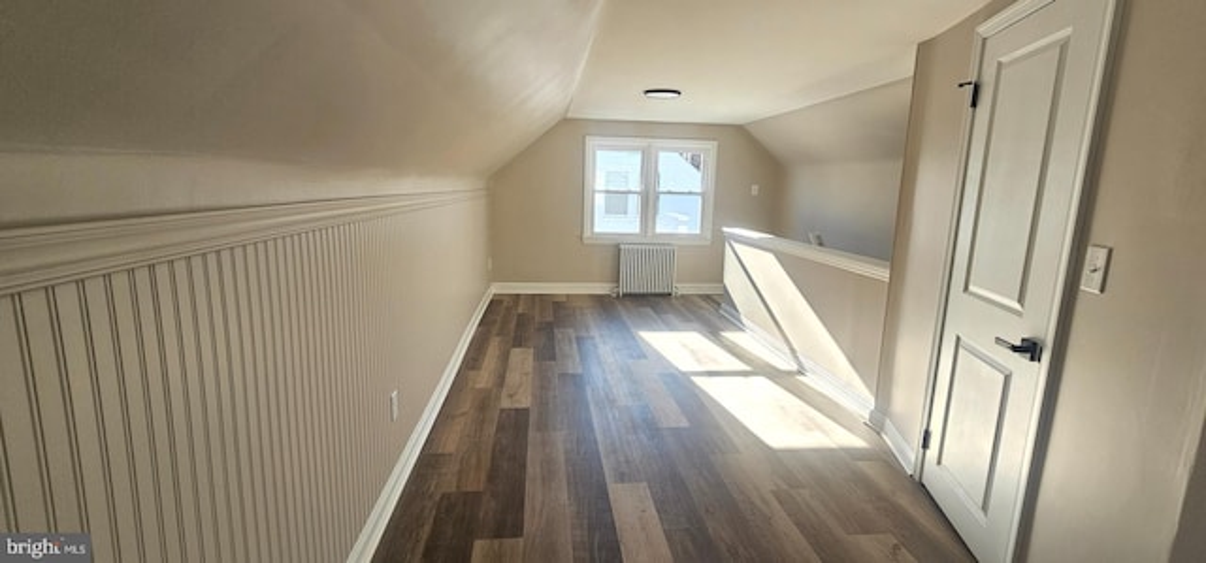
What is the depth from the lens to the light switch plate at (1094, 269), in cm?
154.3
